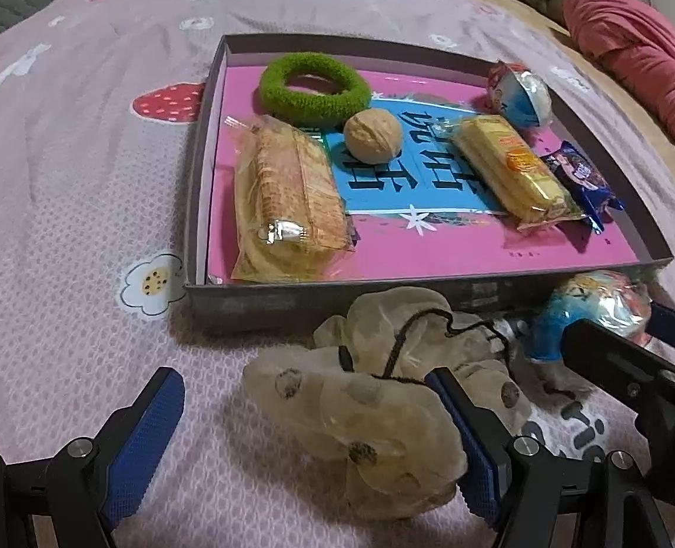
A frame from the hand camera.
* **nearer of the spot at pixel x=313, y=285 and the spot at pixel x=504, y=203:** The spot at pixel x=313, y=285.
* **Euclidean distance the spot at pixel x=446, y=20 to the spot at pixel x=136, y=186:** 48 cm.
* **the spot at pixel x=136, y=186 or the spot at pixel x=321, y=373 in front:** The spot at pixel x=321, y=373.
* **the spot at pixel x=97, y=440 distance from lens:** 7 cm.
